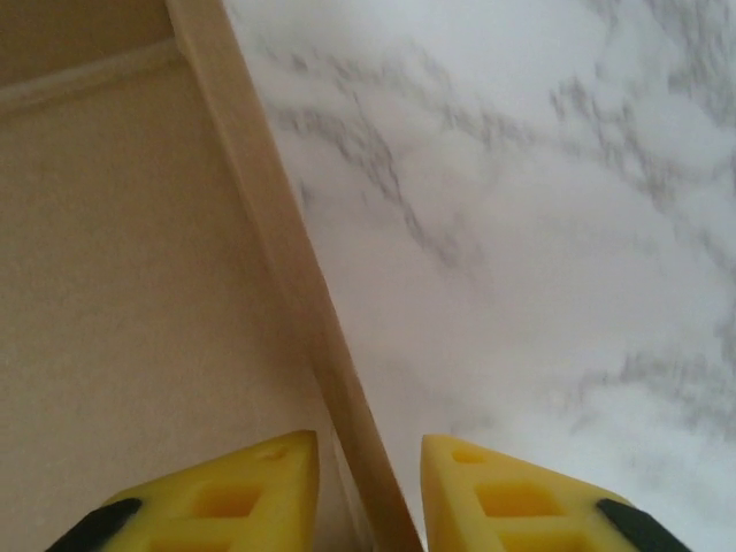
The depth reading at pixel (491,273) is fourteen centimetres.
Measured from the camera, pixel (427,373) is fourteen centimetres away.
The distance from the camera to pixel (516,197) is fourteen centimetres.
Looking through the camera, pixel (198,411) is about twelve centimetres away.
